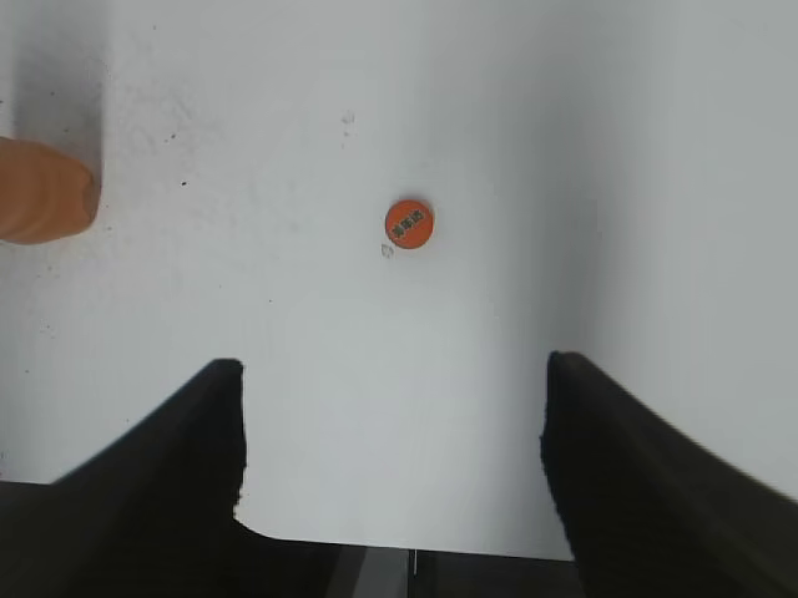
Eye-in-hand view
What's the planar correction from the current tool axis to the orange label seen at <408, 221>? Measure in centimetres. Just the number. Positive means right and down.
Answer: 1.2, 4.7
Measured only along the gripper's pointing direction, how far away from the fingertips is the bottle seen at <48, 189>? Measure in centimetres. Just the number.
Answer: 23.5
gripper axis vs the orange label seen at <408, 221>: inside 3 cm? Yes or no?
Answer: no
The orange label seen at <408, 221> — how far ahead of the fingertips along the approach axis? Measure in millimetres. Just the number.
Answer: 244
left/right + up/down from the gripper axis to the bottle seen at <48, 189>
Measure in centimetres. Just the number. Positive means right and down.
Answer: -18.8, 2.4
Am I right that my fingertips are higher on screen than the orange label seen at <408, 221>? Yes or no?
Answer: no
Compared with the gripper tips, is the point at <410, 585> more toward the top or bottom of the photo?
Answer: bottom
